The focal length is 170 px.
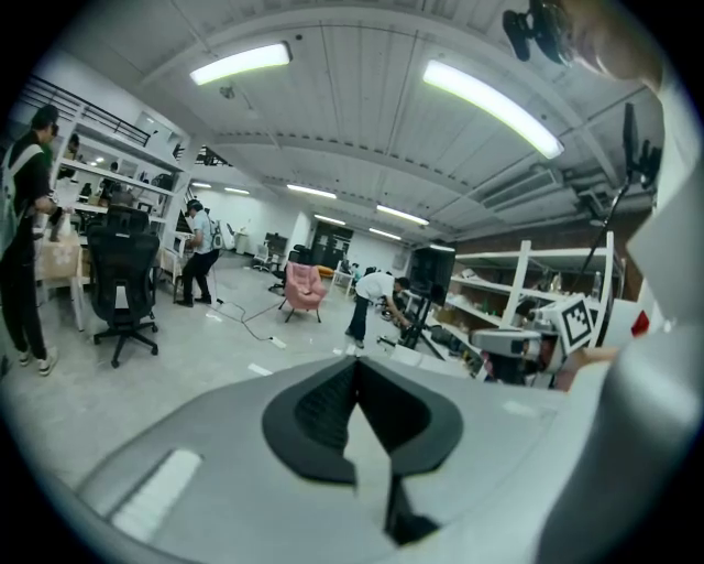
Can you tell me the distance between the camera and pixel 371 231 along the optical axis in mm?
5306

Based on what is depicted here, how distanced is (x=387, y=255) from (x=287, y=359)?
452.9 centimetres

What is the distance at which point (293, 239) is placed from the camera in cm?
510.9

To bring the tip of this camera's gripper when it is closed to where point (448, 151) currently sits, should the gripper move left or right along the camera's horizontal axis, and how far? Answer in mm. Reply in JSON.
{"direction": "right", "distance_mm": 1250}

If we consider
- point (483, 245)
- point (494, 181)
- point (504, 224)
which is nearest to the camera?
point (494, 181)

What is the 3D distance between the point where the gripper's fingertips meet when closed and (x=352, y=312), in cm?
398.8

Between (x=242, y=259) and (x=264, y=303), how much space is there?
3.04 meters

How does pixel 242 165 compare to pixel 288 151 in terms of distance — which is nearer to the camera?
pixel 288 151

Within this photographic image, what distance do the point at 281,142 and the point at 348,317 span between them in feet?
11.80

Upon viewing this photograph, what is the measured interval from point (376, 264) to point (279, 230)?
11.023 feet

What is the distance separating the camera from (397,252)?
5402 millimetres

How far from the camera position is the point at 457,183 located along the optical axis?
2223 millimetres

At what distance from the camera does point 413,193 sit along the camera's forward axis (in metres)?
3.29

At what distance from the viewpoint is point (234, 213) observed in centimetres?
479.3

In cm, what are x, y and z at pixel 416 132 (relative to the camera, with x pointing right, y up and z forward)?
(78.3, 180.7, 161.7)

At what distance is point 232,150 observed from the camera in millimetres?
2705

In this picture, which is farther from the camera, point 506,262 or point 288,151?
point 288,151

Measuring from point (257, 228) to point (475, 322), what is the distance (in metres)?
6.35

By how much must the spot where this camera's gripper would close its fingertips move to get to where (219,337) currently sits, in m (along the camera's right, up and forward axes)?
(-1.486, -0.614, 1.369)

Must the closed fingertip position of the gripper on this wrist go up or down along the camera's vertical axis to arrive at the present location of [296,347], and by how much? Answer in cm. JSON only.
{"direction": "down", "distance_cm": 80.6}

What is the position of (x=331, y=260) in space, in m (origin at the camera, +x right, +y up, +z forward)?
(-0.727, 0.550, 5.424)

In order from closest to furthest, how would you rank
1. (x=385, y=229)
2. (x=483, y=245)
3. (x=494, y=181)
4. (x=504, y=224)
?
(x=494, y=181) < (x=504, y=224) < (x=483, y=245) < (x=385, y=229)

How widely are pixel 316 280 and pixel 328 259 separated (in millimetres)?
2463

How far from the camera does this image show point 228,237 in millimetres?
1844

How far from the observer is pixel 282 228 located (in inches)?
197.76

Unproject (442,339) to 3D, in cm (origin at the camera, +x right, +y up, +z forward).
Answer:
(173.5, -122.4, 290.3)
